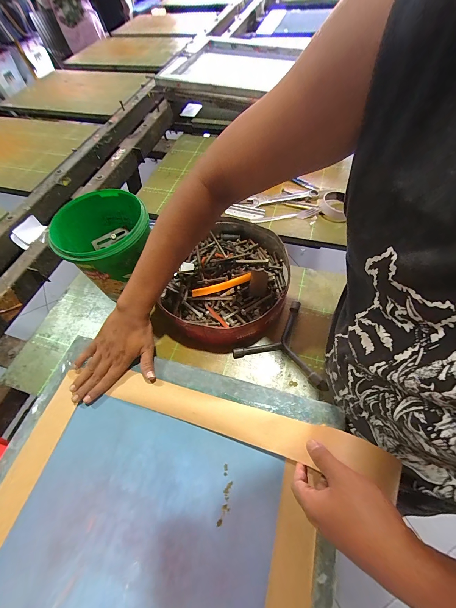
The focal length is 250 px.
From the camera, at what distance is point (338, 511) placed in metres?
0.227

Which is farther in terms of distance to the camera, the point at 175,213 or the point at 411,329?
the point at 175,213

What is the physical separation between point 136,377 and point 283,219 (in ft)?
1.624

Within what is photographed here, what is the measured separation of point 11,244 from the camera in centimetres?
62.6

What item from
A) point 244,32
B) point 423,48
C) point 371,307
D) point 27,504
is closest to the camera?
point 423,48

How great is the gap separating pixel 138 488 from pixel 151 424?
0.260 ft

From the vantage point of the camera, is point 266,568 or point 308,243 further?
point 308,243

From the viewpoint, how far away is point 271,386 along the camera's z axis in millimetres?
429

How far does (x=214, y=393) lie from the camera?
0.396 metres

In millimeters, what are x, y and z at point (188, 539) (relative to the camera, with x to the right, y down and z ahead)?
(-49, 294, 313)

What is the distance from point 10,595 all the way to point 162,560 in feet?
0.584

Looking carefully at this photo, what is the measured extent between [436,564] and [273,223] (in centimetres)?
59.4

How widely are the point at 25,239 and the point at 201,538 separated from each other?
765mm

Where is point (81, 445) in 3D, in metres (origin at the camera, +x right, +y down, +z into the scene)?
(-0.217, 0.211, 0.373)

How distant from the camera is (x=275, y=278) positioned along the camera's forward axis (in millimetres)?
515

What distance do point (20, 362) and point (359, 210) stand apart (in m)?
0.607

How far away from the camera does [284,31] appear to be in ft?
4.420

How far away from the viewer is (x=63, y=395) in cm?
40.9

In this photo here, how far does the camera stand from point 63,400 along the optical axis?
1.330ft

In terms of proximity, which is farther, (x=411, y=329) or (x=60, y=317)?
(x=60, y=317)

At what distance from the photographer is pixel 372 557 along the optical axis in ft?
0.660

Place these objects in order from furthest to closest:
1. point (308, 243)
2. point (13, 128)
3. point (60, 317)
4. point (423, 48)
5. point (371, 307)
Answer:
point (13, 128), point (308, 243), point (60, 317), point (371, 307), point (423, 48)

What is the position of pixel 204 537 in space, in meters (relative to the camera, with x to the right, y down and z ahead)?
(-0.029, 0.291, 0.312)
